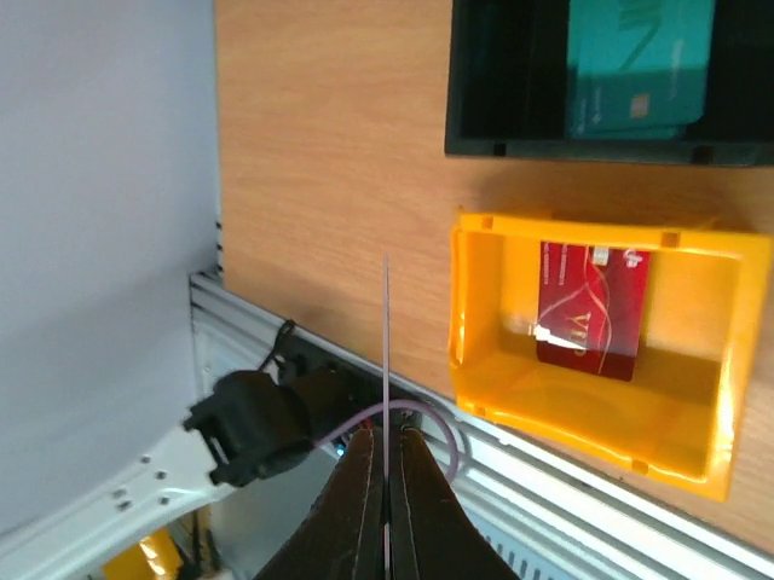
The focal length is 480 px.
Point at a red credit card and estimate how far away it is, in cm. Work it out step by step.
Pixel: (593, 284)
Edges: (538, 307), (641, 315)
Apparent size = √((641 − 538)² + (315 − 307)²) = 103 px
True size ≈ 6.3 cm
Depth = focal length × true size / apparent size = 480 × 6.3 / 103 = 29.4 cm
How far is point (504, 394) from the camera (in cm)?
29.4
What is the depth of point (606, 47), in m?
0.255
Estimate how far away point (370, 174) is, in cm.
41.1
